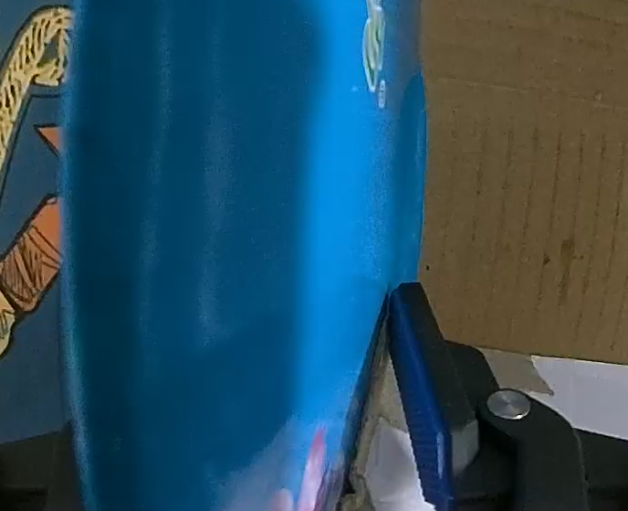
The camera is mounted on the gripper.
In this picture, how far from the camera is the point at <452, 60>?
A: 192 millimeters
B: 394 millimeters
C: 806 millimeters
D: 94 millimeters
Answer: A
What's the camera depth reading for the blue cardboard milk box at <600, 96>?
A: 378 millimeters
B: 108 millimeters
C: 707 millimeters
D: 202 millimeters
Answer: D
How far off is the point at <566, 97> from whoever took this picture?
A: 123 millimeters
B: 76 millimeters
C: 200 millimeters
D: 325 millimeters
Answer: C
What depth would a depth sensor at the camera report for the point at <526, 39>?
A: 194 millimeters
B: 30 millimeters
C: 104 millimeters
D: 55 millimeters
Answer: A
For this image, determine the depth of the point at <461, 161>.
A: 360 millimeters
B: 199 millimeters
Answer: B
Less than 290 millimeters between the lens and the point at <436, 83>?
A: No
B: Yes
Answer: B
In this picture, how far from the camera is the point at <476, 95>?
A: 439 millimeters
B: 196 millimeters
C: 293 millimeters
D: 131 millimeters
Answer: B
